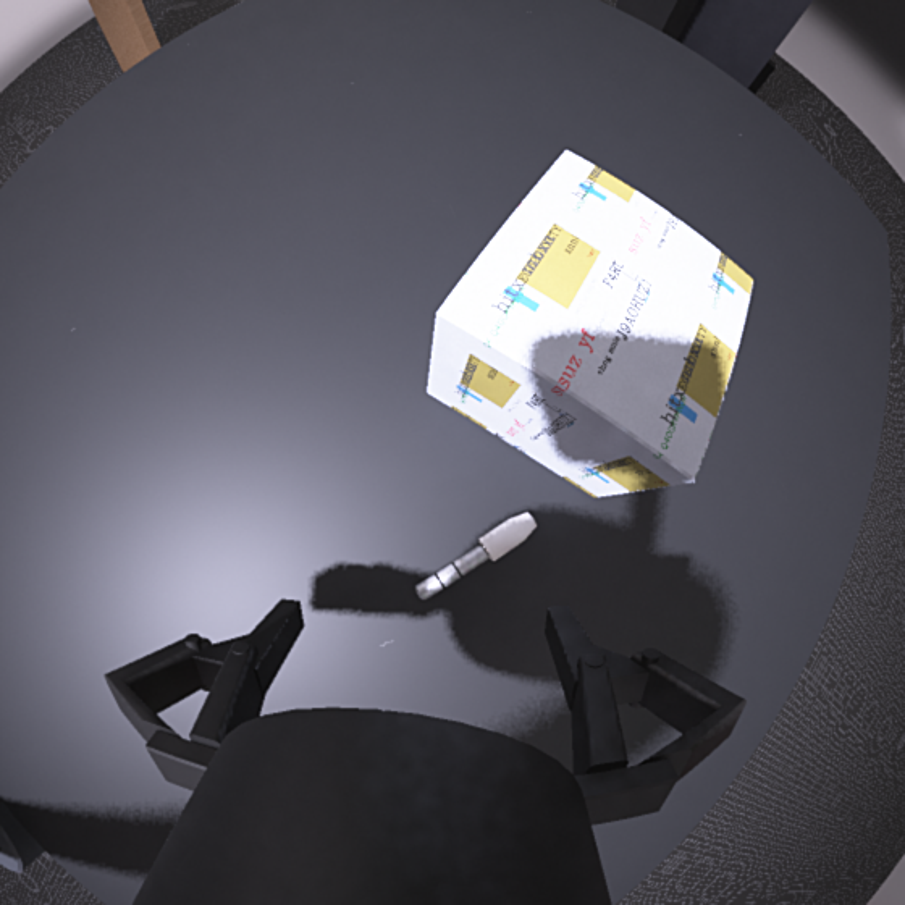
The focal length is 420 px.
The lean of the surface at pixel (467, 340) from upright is 1°.
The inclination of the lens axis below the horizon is 80°.
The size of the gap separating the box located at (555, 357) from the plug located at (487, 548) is 2.1 cm.
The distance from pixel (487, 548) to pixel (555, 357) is 7.7 cm.
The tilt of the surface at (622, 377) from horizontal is 0°.
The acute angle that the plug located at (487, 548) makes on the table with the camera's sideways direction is 33°.
